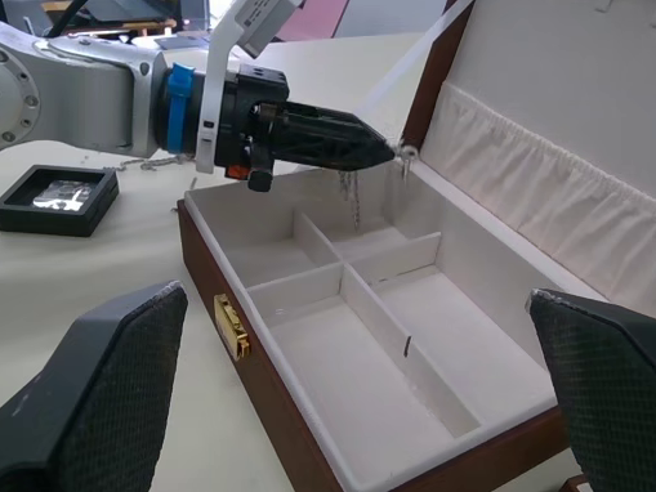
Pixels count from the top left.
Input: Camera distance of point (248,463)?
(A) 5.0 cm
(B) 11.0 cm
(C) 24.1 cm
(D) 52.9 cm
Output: C
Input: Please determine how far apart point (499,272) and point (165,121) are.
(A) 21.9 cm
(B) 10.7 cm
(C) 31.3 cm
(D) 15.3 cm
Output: A
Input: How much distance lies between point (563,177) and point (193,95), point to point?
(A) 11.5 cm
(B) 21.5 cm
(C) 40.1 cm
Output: B
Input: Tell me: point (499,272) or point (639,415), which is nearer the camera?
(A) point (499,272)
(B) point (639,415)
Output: B
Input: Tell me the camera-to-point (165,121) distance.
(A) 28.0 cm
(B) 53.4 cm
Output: A
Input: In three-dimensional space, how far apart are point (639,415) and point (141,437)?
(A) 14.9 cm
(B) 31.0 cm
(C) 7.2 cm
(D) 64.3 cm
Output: C
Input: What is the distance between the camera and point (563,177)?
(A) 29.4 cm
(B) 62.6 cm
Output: A
